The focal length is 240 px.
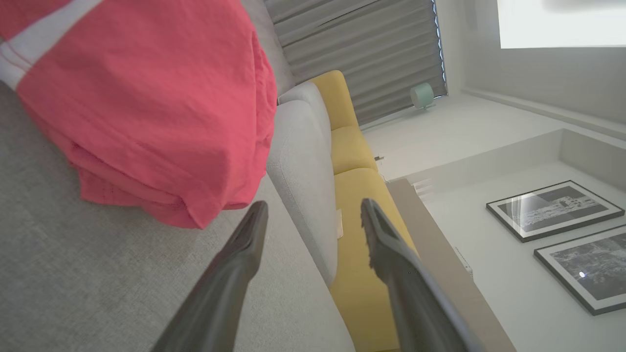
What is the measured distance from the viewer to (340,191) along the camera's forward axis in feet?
5.153

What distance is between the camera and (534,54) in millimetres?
2170

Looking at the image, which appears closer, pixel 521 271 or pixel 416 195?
pixel 521 271

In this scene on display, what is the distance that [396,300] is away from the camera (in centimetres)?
7.0

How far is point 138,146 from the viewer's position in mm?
132

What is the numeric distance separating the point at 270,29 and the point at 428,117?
7.586 feet

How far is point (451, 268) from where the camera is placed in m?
1.184

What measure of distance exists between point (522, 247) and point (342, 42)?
3194 mm

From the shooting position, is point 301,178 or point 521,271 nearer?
point 301,178

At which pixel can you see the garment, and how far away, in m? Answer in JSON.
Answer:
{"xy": [146, 98], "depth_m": 0.134}

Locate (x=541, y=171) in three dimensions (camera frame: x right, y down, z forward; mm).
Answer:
(1885, -124, 1899)

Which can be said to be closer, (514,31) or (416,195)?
(416,195)

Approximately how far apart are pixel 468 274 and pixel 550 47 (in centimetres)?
228.5

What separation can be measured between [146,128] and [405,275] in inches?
5.99

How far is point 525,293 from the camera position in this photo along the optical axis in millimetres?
1196

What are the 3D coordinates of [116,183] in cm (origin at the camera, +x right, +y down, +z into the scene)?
(-11.4, -0.2, 13.5)

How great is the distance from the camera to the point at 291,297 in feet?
1.191

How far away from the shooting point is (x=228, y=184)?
157mm
